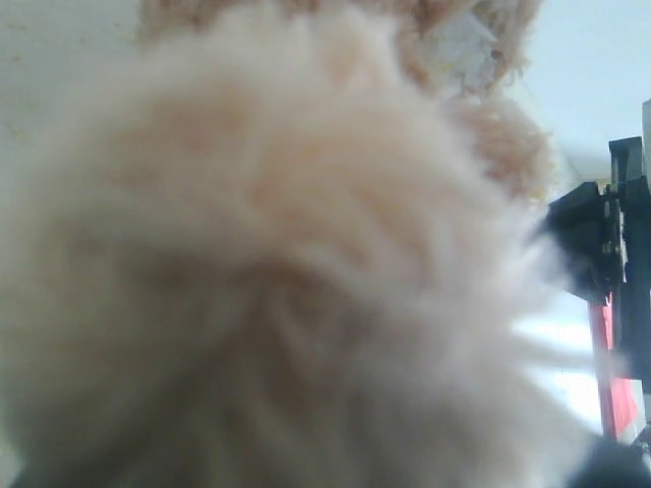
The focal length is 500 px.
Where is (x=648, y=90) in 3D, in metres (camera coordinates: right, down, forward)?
(0.568, -0.228, 0.884)

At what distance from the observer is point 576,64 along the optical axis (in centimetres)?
80.9

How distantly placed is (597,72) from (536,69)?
103 millimetres

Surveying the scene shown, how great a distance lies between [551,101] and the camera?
3.001ft

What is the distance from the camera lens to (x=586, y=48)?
769mm

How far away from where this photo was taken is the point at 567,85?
2.846 feet

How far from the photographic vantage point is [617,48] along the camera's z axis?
0.769 m

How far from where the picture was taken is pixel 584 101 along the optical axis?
914mm

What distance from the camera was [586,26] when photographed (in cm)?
72.4

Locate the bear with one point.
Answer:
(275, 276)

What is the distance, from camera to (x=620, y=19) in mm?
707

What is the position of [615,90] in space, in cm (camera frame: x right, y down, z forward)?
(51.0, -22.8, 88.4)
